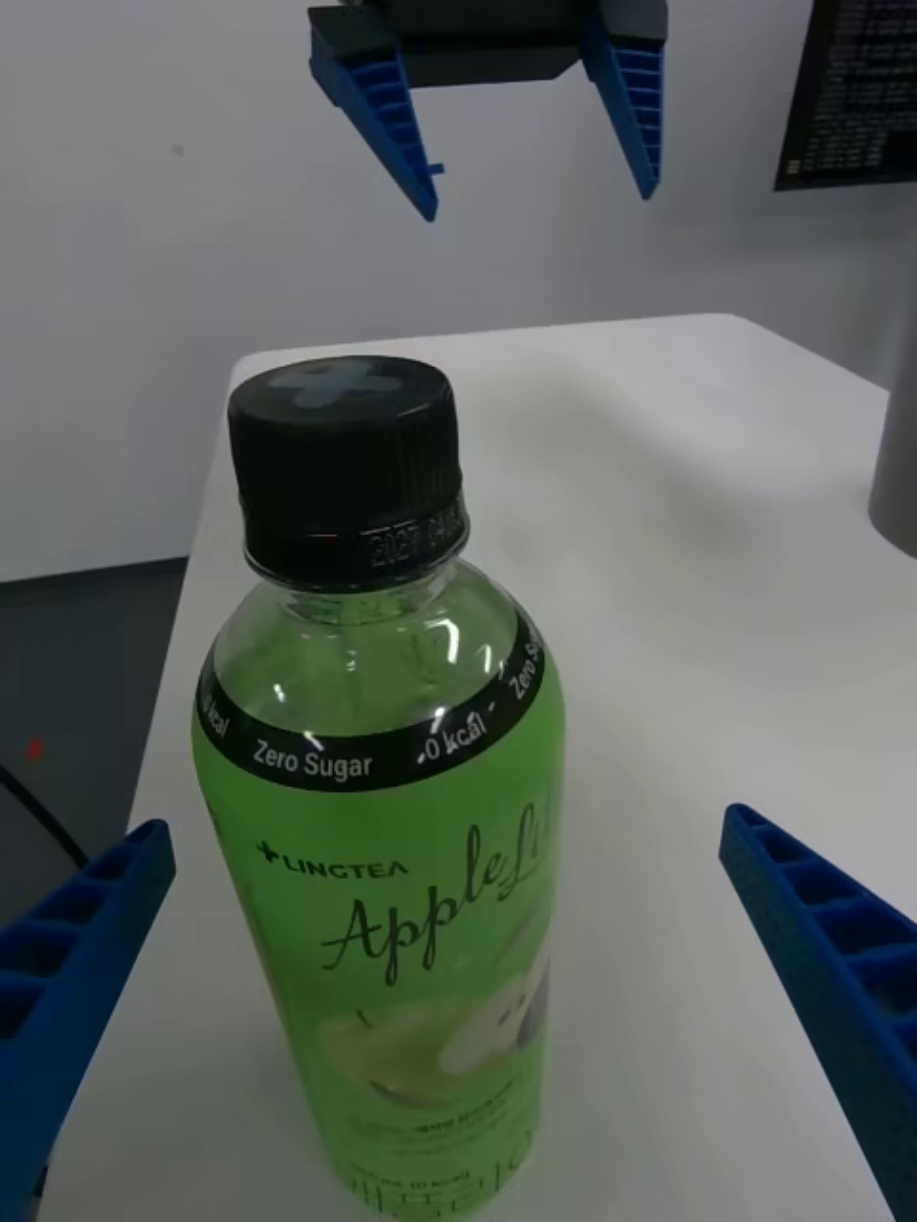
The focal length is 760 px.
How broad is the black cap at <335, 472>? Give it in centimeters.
~2.9cm.
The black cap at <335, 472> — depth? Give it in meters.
~0.090m.
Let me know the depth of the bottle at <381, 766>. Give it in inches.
~4.0in.
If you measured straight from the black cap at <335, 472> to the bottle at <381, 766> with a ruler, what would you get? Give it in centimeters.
~3.9cm.
